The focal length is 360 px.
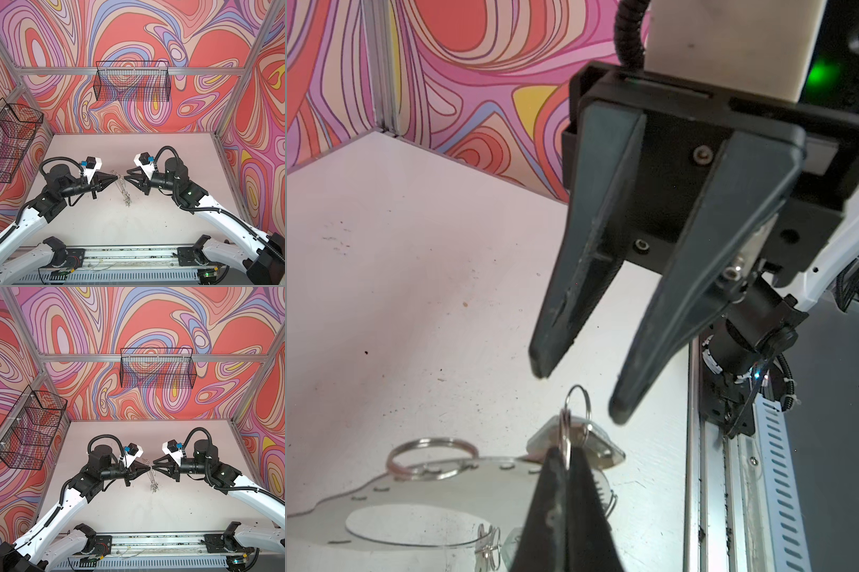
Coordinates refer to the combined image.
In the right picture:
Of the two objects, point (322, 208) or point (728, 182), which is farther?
point (322, 208)

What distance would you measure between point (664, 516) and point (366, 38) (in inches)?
35.45

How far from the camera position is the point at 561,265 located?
10.0 cm

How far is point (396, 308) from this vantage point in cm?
46.2

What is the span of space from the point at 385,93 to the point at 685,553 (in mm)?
913

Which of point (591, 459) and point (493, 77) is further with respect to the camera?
point (493, 77)

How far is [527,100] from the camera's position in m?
0.69

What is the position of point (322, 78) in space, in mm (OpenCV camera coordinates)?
(-458, -353, 618)

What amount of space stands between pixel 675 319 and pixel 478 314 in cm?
42.6

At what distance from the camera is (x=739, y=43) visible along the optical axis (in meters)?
0.10

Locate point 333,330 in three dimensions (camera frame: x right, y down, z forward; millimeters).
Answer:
(-288, 48, 419)

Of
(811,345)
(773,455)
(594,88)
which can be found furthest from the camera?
(811,345)

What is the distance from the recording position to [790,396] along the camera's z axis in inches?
20.40

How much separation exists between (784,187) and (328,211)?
0.64 metres

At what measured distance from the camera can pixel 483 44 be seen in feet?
2.13

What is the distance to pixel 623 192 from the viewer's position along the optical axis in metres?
0.12

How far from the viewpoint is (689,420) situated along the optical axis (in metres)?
0.46
